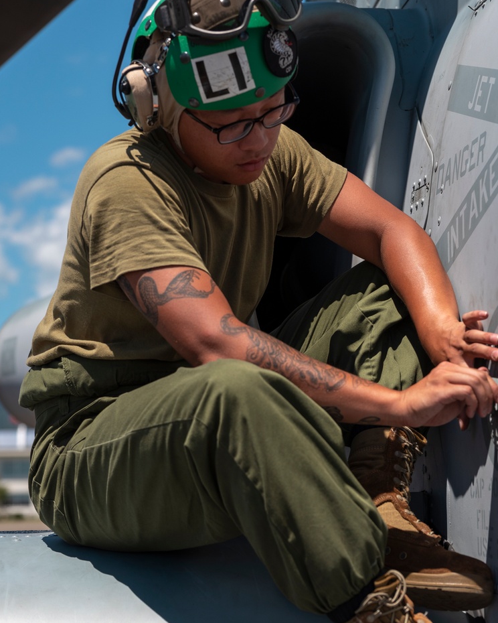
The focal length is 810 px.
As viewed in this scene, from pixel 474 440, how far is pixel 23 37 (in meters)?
2.21

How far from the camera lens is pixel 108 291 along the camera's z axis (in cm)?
176

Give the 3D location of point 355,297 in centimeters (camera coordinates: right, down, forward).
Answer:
(27, -4, 204)

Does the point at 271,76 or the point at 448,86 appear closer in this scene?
the point at 271,76

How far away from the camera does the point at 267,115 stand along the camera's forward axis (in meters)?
1.84

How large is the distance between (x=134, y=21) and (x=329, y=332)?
868 mm

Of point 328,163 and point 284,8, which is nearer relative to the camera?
point 284,8

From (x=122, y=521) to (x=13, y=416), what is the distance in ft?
14.6

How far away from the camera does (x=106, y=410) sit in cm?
172

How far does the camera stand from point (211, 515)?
1581 millimetres

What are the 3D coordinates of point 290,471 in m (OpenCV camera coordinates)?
(0.07, 0.28, 1.41)

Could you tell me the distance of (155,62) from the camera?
6.13 ft

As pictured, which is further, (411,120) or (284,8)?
(411,120)

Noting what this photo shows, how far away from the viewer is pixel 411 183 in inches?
92.0

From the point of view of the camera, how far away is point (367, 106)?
2.47 meters

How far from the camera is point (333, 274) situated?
9.06ft

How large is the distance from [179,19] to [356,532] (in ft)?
3.69

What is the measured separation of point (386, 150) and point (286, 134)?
0.36 metres

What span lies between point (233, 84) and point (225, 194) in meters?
0.29

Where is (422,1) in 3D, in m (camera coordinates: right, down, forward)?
(0.56, -1.00, 2.66)

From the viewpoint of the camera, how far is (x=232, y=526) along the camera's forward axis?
1628mm
